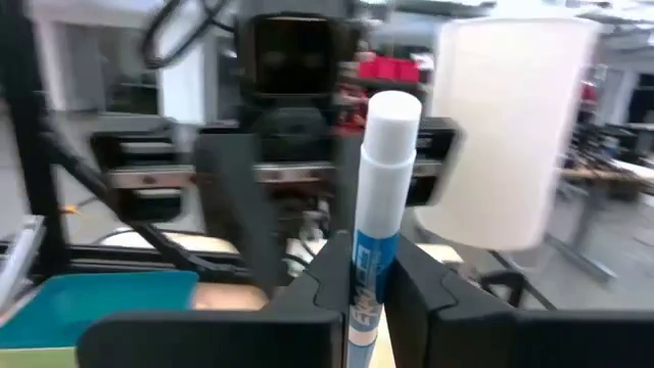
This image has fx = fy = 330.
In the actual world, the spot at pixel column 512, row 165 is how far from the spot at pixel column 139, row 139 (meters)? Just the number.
0.342
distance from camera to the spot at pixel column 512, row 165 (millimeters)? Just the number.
348
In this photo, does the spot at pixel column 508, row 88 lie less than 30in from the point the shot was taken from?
yep
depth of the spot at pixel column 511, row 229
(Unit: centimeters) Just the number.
36.7
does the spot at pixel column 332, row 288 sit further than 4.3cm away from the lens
yep
